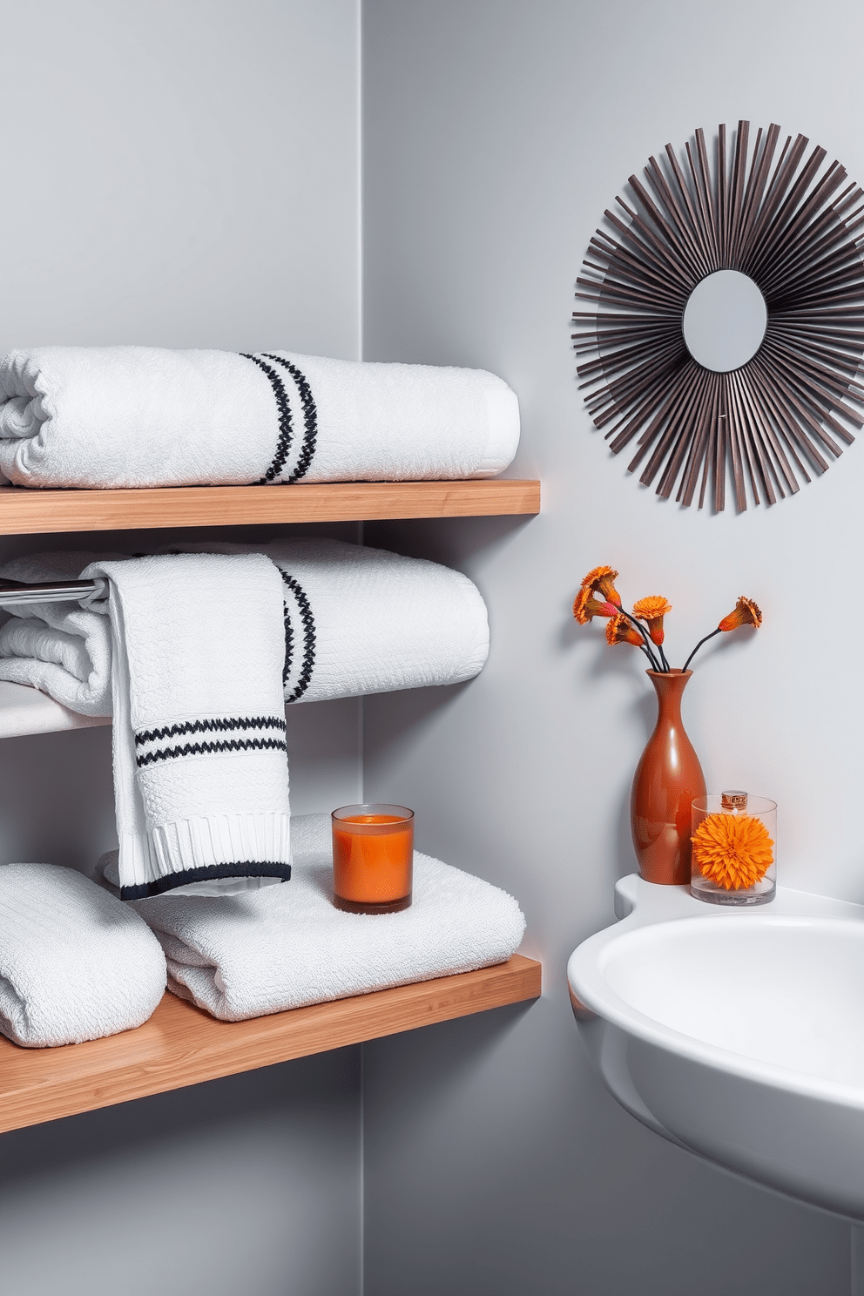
Looking at this photo, what's the depth of the hanging white hand towel at column 197, row 722? Report lengths in metres. Reply in plain English.
Answer:
The hanging white hand towel at column 197, row 722 has a depth from the camera of 1.60 meters.
From the camera, how far is the terracotta vase at column 666, row 789? Report lengths in metres. Reply in plain English.
Answer:
The terracotta vase at column 666, row 789 lies at roughly 1.68 meters from the camera.
What distance separates the hanging white hand towel at column 197, row 722 from the terracotta vase at column 666, row 789? Report lengths in metres. Reply in plain English.
Answer:
The estimated distance from the terracotta vase at column 666, row 789 to the hanging white hand towel at column 197, row 722 is 0.42 meters.
i need the depth for the orange candle in glass at column 372, row 858
Report lengths in metres. Reply in plain English.
Answer:
The range from the camera to the orange candle in glass at column 372, row 858 is 1.78 meters.
